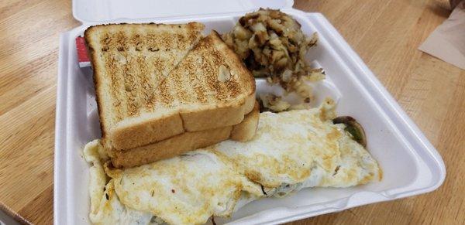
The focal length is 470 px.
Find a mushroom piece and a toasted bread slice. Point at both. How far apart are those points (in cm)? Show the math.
Mushroom piece: pixel (353, 128), depth ≈ 35.6 cm
Toasted bread slice: pixel (165, 83), depth ≈ 32.5 cm
Gap across the image ≈ 14.2 cm
Depth gap = 35.6 − 32.5 = 3.1 cm
Distance = √(gap across the image² + depth gap²) = √(14.2² + 3.1²) = 14.5 cm
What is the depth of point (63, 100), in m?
0.313
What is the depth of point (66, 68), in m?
0.336
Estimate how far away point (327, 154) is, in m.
0.326
